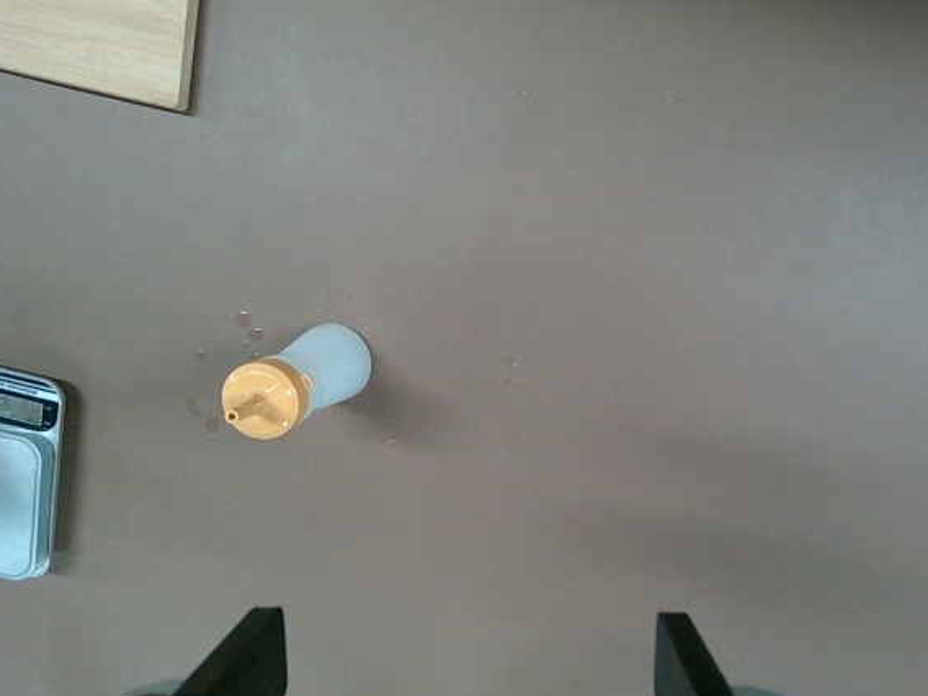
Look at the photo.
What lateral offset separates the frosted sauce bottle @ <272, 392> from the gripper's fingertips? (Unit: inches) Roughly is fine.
left 6 in
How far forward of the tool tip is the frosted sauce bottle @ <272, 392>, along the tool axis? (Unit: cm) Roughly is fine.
~26 cm
